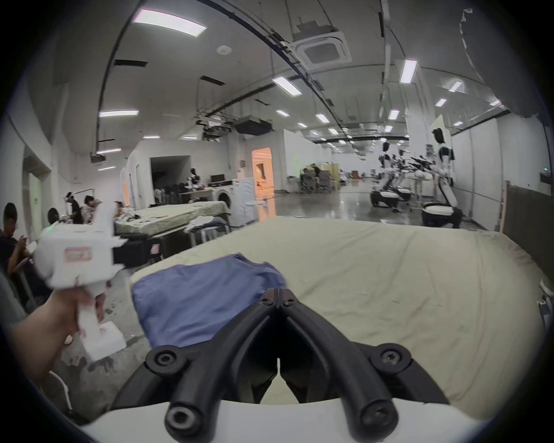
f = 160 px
The point at x=360, y=304 has a depth from the camera of 34.3 cm.
Measured from the camera, the point at x=186, y=302 is 39.0 cm away.
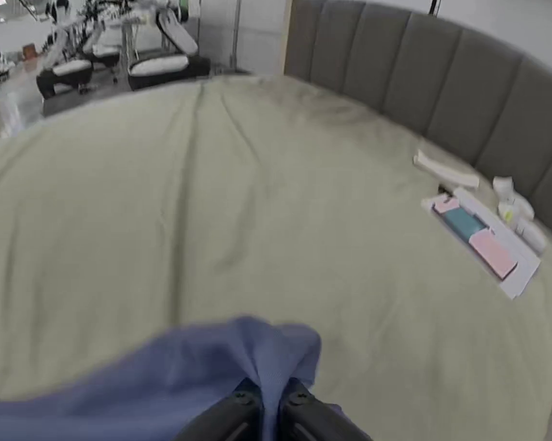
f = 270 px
The point at x=338, y=36 has a depth from the camera of 76.9 cm.
Measured from the camera, the point at x=498, y=191 is 48.7 cm away.
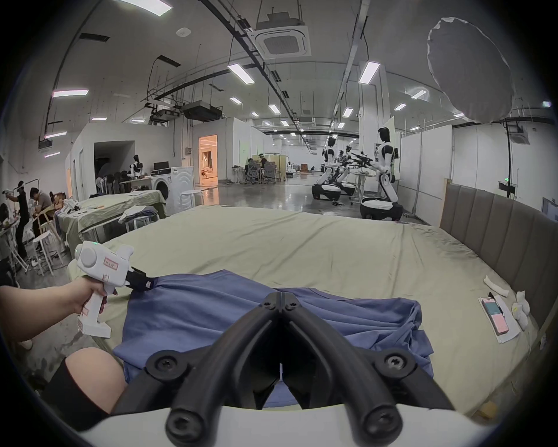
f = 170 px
The point at x=169, y=112 has a depth from the camera of 513.8 cm.
Measured from the camera, the point at x=203, y=146 is 739.5 cm away.
